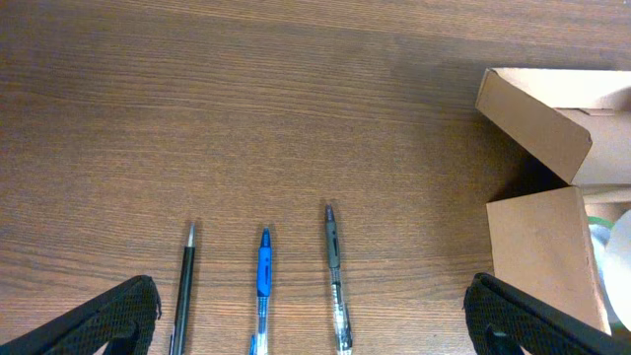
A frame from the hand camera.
Advance the TCP 10 cm along its approach direction: would it remain short of the grey pen seen at (x=340, y=311)?
Answer:
Yes
Could you tell me how far to the left or right the blue pen seen at (x=263, y=274) is from the fingers? (in centimetres) Roughly is fine.
Answer:
4 left
Current distance from fingertips to the black pen seen at (x=178, y=336)? (in centimetres) Roughly is fine.
Answer:
22
What side-to-side motion aligns the claw with the grey pen seen at (x=340, y=311)? (in centimetres) Roughly is fine.
Answer:
2 right
Vertical misalignment, gripper frame, to the grey pen seen at (x=340, y=311): how much and which way? (in centimetres) Roughly is fine.
Answer:
15 down
